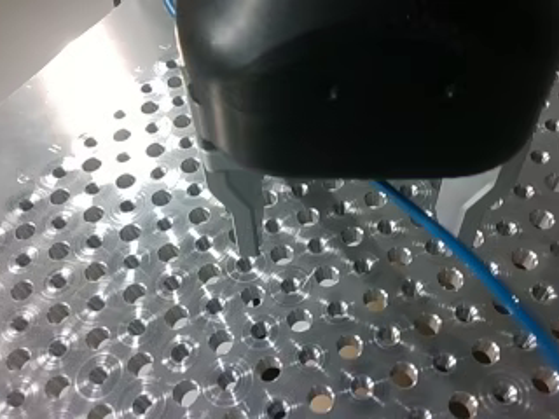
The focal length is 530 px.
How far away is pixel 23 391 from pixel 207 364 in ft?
0.206

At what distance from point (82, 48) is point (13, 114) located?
0.053m

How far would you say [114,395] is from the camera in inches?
7.10

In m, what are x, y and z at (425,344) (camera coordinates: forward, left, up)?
(0.176, -0.049, -0.046)

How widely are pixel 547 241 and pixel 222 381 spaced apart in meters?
0.128

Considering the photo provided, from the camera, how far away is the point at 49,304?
0.204 meters

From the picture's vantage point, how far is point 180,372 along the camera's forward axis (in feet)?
0.597

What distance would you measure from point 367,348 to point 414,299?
0.99 inches

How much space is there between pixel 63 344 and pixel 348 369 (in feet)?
0.334

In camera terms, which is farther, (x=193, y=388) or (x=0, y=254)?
(x=0, y=254)

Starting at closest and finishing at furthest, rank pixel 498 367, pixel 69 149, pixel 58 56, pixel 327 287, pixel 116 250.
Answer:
pixel 498 367, pixel 327 287, pixel 116 250, pixel 69 149, pixel 58 56

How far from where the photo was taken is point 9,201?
0.780 feet

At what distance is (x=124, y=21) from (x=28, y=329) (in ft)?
0.597

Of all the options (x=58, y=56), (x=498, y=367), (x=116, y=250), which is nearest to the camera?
(x=498, y=367)

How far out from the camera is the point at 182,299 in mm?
199

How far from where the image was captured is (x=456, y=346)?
0.174 m

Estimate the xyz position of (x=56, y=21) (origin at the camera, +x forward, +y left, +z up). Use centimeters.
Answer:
(31.4, 12.6, 10.6)

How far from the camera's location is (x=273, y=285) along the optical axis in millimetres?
197

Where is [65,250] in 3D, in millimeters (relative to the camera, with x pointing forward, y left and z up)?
(219, 85, -17)

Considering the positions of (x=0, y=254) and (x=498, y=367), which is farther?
(x=0, y=254)

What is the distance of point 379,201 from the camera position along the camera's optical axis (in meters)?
0.213

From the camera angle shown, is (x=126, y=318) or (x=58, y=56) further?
(x=58, y=56)

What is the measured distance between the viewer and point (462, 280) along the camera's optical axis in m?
0.187
